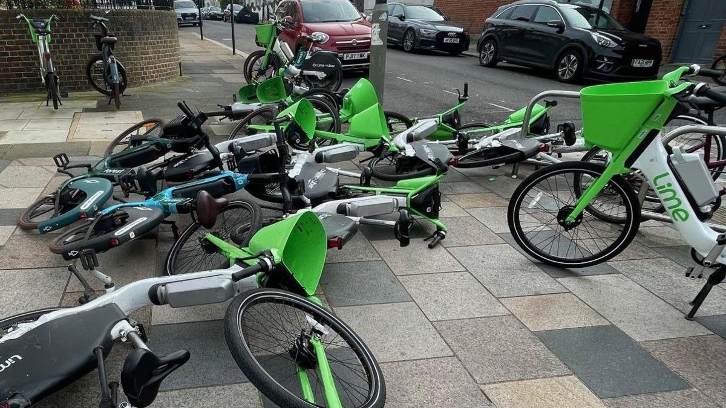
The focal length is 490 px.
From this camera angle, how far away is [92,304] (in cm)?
221

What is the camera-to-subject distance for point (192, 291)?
230cm

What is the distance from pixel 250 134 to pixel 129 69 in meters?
4.41

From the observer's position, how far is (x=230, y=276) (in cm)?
239

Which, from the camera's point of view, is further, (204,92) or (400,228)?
(204,92)

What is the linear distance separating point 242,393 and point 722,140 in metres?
4.68

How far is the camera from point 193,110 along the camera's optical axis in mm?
7684

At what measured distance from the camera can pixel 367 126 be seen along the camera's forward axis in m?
4.77

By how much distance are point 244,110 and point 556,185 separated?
3814 mm

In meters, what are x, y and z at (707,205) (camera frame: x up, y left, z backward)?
(-0.01, -2.13, -3.01)

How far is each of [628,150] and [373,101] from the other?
3.03 m

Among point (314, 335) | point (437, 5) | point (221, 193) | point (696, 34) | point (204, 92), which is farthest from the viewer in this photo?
point (437, 5)

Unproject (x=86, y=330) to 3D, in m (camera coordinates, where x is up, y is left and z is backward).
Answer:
(-0.52, 1.14, -2.00)

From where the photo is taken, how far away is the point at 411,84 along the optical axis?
10625 millimetres

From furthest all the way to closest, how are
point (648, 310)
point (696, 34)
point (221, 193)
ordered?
1. point (696, 34)
2. point (221, 193)
3. point (648, 310)

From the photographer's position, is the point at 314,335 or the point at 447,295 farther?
the point at 447,295

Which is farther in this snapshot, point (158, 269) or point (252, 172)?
point (252, 172)

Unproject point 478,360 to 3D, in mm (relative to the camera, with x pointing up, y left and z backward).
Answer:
(-809, -598, -2514)

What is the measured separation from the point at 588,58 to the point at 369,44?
4786 mm

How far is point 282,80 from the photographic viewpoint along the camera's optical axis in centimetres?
616

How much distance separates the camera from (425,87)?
405 inches

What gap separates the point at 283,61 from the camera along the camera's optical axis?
8375 millimetres

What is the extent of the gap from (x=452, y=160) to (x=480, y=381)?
108 inches
